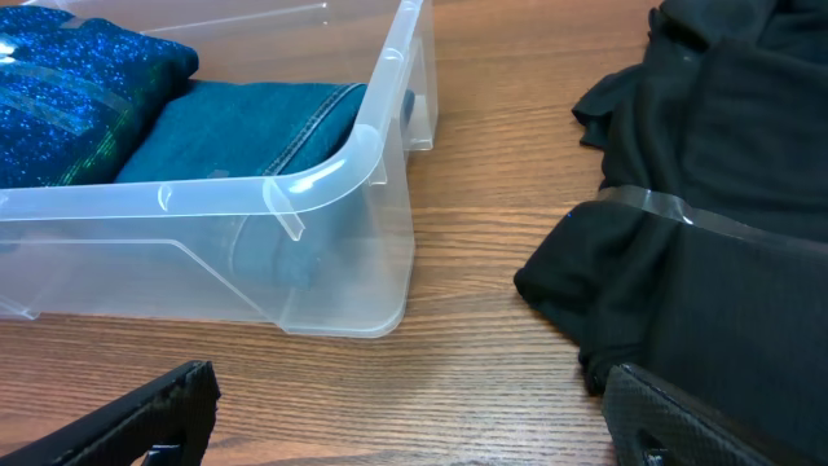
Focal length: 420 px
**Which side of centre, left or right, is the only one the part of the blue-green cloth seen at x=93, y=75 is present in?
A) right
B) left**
B

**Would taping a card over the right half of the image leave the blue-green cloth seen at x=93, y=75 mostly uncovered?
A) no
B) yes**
B

